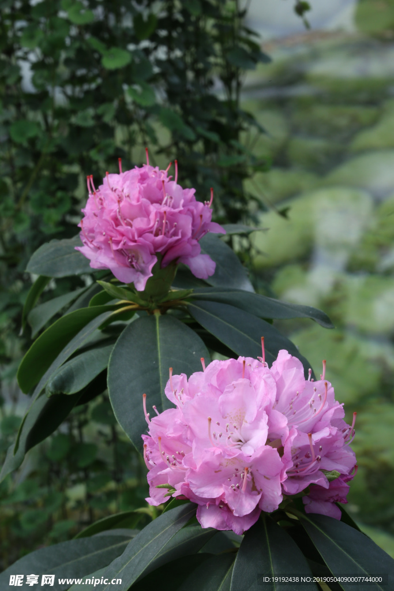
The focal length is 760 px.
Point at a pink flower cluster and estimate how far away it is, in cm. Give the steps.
Position in the image: (248, 442)
Edges: (144, 446), (353, 436)
Size in pixels = sqrt((353 - 144)**2 + (446 - 436)**2) = 209 px
True size ~ 13.4 cm
Depth = focal length * true size / size in pixels = 760 * 13.4 / 209 = 48.7 cm
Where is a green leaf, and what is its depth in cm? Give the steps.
Position in the image: (262, 305)
Edges: (194, 291), (329, 319)
Size in pixels = sqrt((329 - 194)**2 + (319 - 291)**2) = 138 px
True size ~ 11.8 cm
Depth = focal length * true size / size in pixels = 760 * 11.8 / 138 = 65.0 cm
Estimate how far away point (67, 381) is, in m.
0.582
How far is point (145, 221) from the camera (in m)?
0.594
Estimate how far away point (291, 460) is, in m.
0.476
